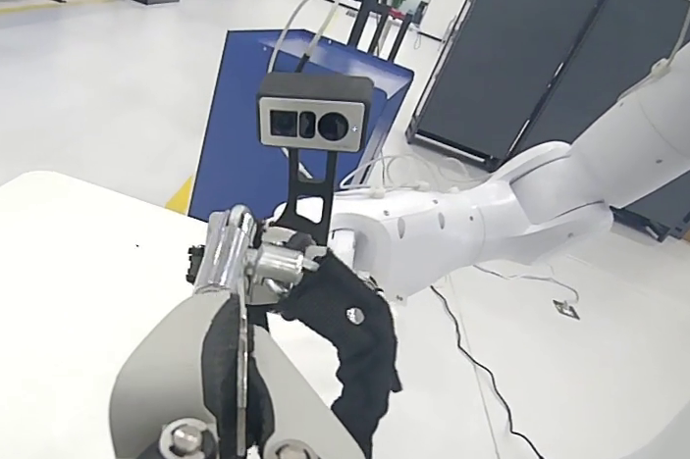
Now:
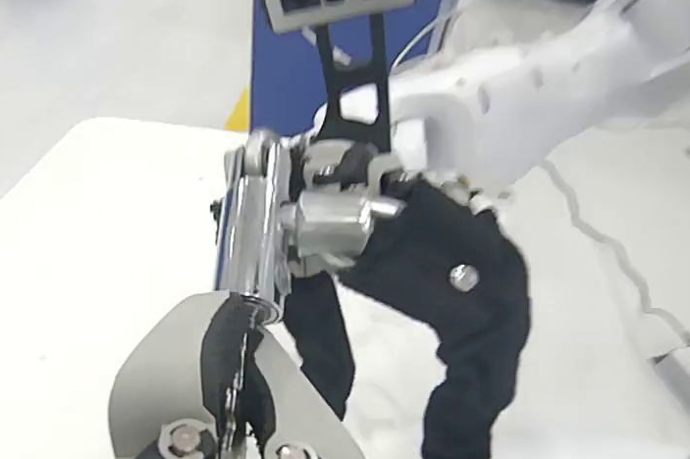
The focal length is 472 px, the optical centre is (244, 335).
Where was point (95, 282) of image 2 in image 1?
[18, 322]
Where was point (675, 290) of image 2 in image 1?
[536, 418]
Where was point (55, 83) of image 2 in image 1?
[7, 129]
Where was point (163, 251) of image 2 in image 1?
[91, 305]
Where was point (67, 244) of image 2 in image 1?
out of view
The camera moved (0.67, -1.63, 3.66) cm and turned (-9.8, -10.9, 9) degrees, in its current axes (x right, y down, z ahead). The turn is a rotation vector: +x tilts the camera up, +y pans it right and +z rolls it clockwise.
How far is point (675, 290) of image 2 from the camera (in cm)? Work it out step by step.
In image 1: (536, 418)
Lens distortion: too large to triangulate
Depth by eye ≈ 139.6 cm
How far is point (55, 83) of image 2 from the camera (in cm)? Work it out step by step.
In image 1: (7, 129)
Lens distortion: small
Corrected for the turn = (7, 129) rotated by (9.8, 10.9, -9) degrees = (61, 81)
Shift in x = 61 - 55 = 6 px, too small to triangulate
Depth by eye ≈ 221.3 cm
